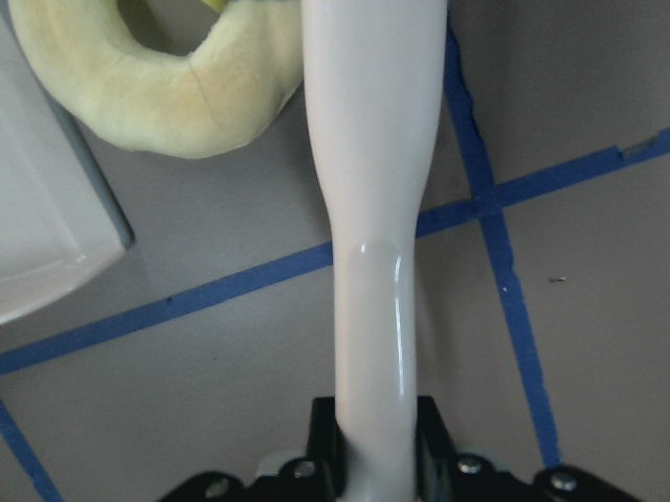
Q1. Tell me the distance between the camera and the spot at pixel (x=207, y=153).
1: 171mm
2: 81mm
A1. 1

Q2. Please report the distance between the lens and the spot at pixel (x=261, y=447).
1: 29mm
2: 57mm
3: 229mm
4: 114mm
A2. 3

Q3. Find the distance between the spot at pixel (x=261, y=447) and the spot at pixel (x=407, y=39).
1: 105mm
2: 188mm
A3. 2

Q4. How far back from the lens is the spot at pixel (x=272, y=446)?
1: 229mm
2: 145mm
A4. 1

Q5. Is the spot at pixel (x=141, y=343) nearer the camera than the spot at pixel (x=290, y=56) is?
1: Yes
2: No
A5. 2

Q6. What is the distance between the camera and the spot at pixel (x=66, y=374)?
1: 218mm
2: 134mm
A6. 1

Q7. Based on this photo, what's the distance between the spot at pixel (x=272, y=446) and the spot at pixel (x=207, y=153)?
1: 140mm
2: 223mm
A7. 1

